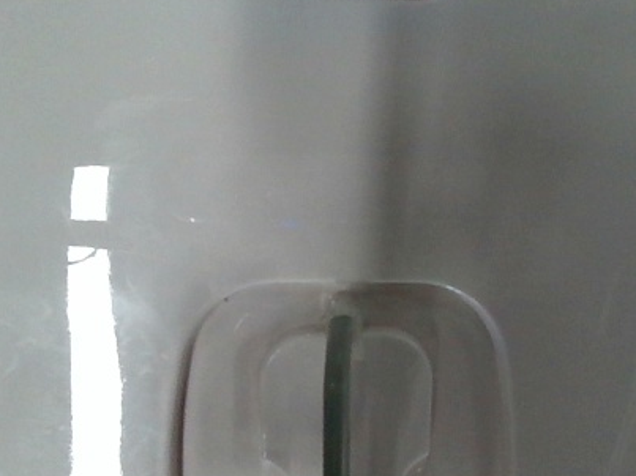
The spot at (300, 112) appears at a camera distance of 7in.
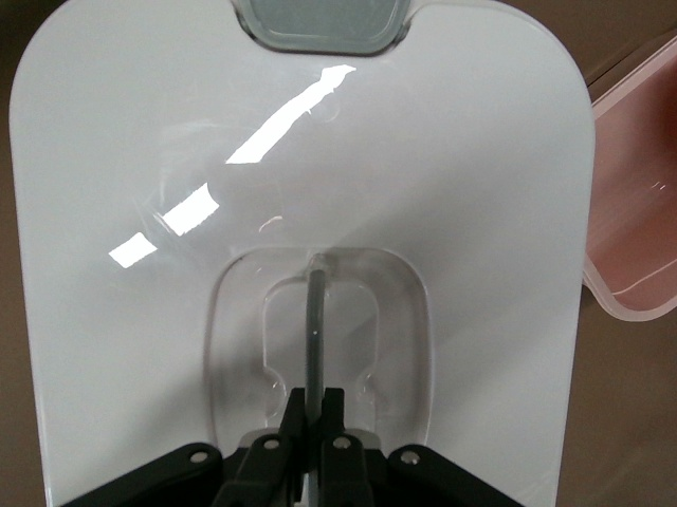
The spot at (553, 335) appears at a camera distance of 7in.
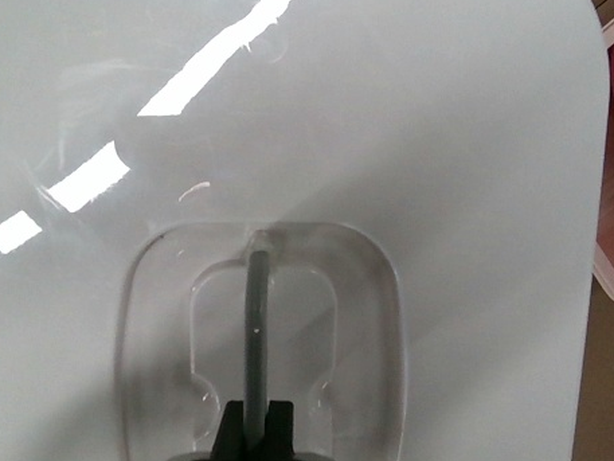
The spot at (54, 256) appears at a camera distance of 6in.
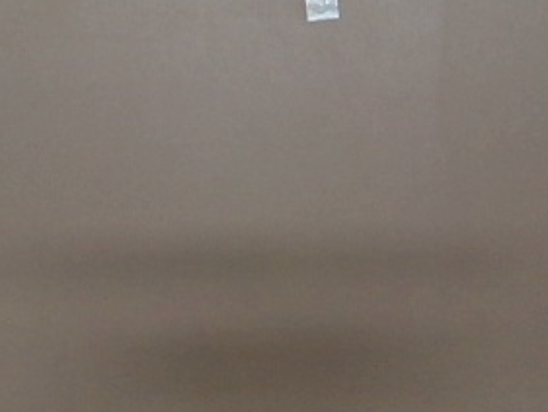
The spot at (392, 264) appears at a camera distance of 24in.
